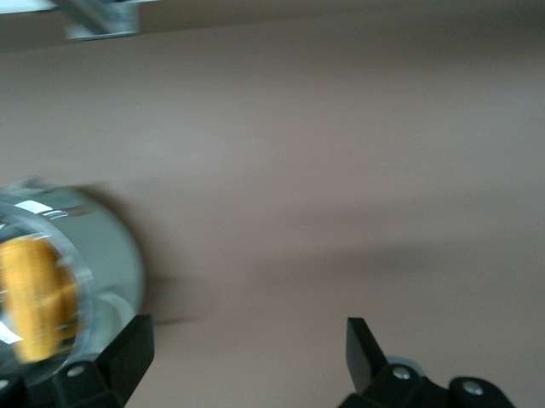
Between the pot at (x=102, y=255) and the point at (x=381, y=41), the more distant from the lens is the point at (x=381, y=41).
